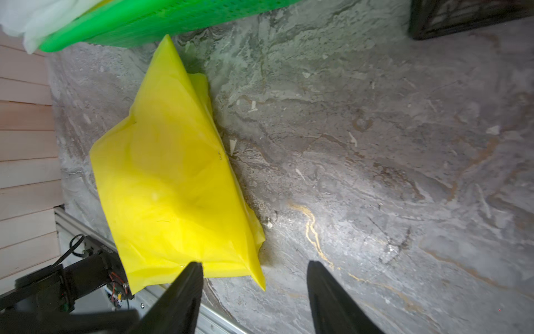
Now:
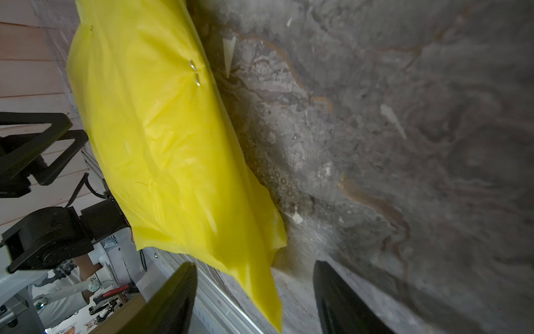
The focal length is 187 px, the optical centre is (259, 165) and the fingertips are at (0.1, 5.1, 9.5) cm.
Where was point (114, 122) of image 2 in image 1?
[144, 181]
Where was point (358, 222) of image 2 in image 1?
[296, 219]
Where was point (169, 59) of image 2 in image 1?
[206, 149]
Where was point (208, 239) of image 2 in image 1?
[224, 239]
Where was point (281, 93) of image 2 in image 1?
[258, 163]
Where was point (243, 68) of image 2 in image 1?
[240, 152]
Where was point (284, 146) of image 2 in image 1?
[261, 187]
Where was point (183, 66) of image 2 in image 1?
[213, 152]
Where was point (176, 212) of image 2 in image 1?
[196, 233]
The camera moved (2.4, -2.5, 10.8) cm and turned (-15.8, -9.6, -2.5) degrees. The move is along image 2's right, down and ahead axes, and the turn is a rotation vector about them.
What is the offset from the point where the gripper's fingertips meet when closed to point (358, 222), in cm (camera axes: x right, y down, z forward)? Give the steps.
Same point in image 1: (296, 219)
Lens distortion: small
Without the rotation = (296, 219) rotated by (15.8, 9.6, 2.5) degrees = (327, 169)
Parallax in y = 169 - 222 = -53 px
Pixels from centre = 169 - 165 = 4 px
Depth = (focal length · move down - pixels from centre · move ahead) / parallax = (187 · (-2.5) - 4 · 10.8) / (-53) = (-467.5 - 43.2) / (-53) = -510.7 / (-53) = 9.6 cm
Right of the camera ≈ 5.1 cm
Down from the camera ≈ 2.7 cm
Offset = (right, down, depth) - fingertips = (5.1, 2.7, 9.6) - (0.1, 5.1, 9.5) = (5.0, -2.4, 0.1) cm
If I closed now, would that point be between the fingertips? no
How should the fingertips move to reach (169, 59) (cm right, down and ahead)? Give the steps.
Same point in image 1: (206, 149)
Lens distortion: small
Without the rotation = (206, 149) rotated by (15.8, 9.6, 2.5) degrees = (238, 94)
Parallax in x = 238 - 169 = 69 px
Pixels from centre = 238 - 259 = -21 px
Depth = (focal length · move right - pixels from centre · move ahead) / parallax = (187 · 2.4 - (-21) · 10.8) / 69 = (448.8 - (-226.8)) / 69 = 675.6 / 69 = 9.8 cm
Right of the camera ≈ -4.7 cm
Down from the camera ≈ -5.2 cm
Offset = (right, down, depth) - fingertips = (-4.7, -5.2, 9.8) - (0.1, 5.1, 9.5) = (-4.8, -10.3, 0.3) cm
If I closed now, would that point be between the fingertips? no
